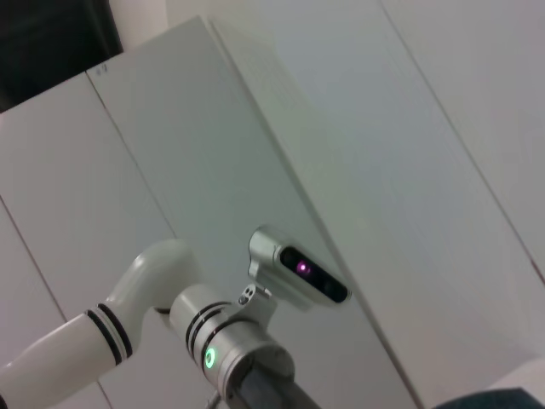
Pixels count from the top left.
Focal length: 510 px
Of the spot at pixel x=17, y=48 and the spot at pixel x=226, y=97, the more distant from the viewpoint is the spot at pixel x=17, y=48.
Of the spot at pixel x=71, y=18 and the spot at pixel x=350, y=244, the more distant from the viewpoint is the spot at pixel x=71, y=18.
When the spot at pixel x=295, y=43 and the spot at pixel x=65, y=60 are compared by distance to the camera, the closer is the spot at pixel x=295, y=43.
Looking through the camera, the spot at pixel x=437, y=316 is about 0.9 m away.
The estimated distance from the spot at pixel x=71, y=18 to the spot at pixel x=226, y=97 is 2.0 m.
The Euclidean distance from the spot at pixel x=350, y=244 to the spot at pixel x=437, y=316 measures 0.3 m.
